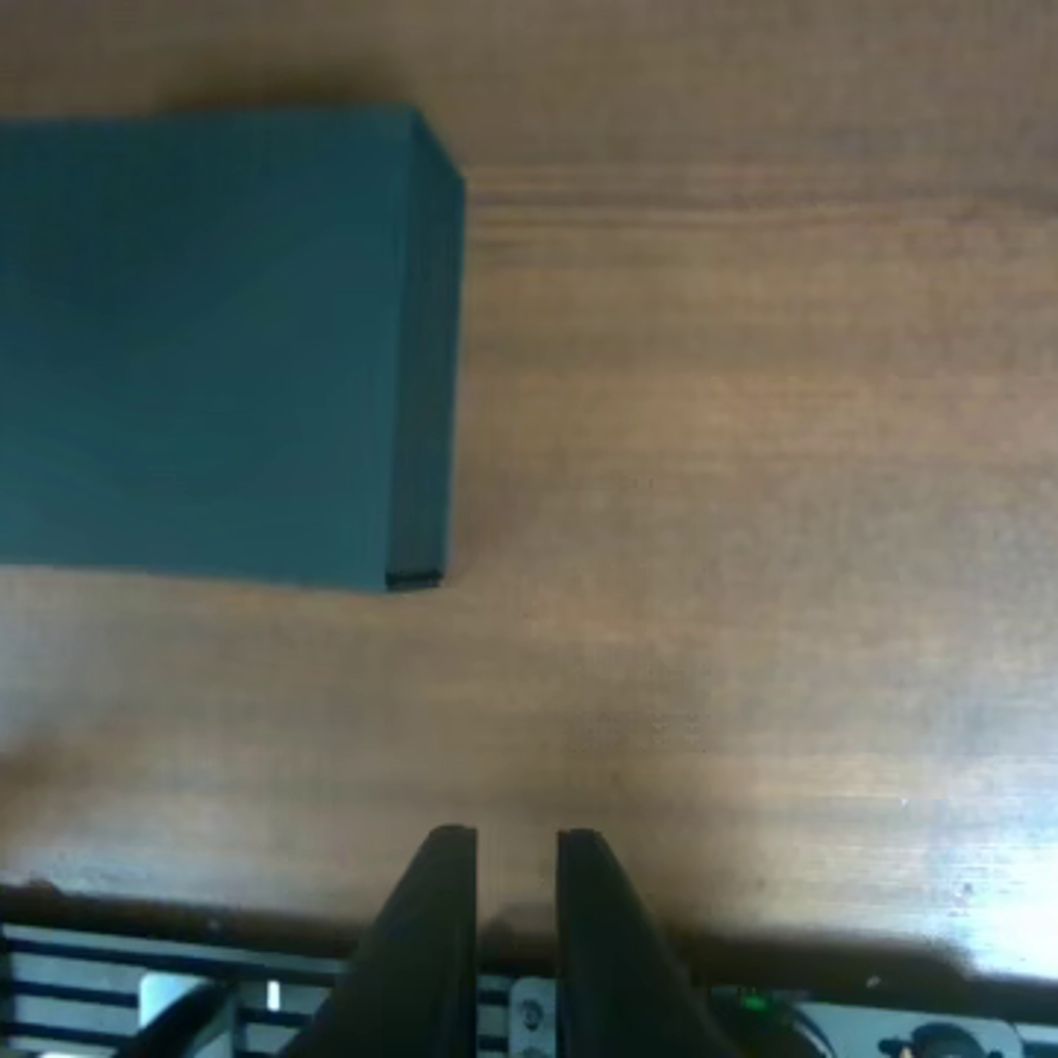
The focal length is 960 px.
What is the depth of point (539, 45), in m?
0.430
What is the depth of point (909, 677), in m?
0.398
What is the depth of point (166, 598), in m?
0.465
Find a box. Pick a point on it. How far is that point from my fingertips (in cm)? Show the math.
Where the fingertips would meet: at (512, 876), depth ≈ 9.5 cm
Box: at (192, 371), depth ≈ 37.1 cm
Forward = object depth - fingertip depth = 37.1 - 9.5 = 27.6 cm
Right of the fingertips ≈ -12.5 cm
Down from the fingertips ≈ -9.5 cm
Total distance = sqrt(forward^2 + right^2 + down^2) = sqrt(27.6^2 + (-12.5)^2 + (-9.5)^2) = 31.8 cm
